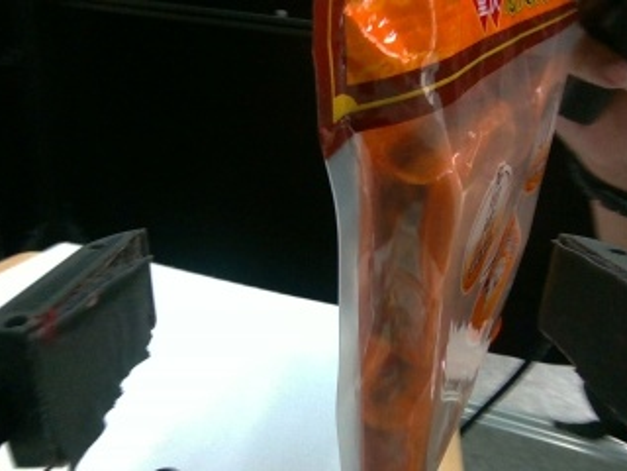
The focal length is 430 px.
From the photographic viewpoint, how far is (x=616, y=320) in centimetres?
7.7

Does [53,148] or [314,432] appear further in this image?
[53,148]

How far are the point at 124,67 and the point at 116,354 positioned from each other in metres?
1.330

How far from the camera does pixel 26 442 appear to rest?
60mm

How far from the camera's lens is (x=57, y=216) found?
138.9cm

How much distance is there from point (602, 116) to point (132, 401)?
1.279 ft

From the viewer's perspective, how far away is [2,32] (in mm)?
1181

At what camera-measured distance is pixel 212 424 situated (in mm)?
344

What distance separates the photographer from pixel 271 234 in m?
1.232

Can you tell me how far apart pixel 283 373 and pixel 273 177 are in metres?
0.825

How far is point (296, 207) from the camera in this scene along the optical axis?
1.184 meters

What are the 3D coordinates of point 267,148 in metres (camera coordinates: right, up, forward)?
(-0.126, 0.237, 1.159)

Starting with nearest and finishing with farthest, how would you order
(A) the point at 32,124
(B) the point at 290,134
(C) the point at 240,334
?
(C) the point at 240,334, (B) the point at 290,134, (A) the point at 32,124

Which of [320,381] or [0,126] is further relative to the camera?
[0,126]

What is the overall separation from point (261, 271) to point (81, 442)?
1229 millimetres

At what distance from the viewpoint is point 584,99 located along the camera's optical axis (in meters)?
0.221

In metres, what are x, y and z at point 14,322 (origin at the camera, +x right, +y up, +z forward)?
(-0.043, -0.012, 0.060)
